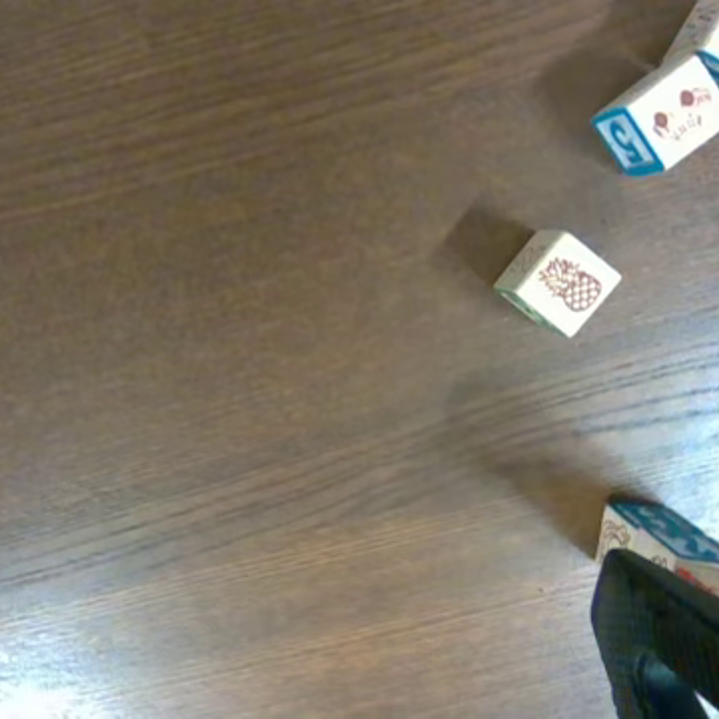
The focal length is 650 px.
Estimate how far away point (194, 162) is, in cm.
27.7
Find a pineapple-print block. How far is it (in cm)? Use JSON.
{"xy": [556, 282], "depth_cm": 25.2}
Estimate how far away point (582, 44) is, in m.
0.265
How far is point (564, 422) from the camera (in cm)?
29.2
